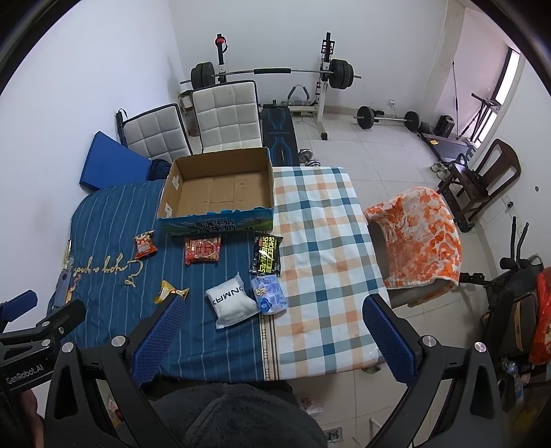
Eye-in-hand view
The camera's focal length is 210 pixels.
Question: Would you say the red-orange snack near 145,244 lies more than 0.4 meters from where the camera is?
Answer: Yes.

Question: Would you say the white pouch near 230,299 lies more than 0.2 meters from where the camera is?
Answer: Yes.

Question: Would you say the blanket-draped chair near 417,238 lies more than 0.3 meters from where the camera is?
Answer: Yes.

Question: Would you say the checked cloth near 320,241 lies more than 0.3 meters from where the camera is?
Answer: Yes.

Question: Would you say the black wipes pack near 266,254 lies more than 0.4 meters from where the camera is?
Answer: Yes.

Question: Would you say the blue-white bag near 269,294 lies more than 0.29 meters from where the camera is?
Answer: Yes.

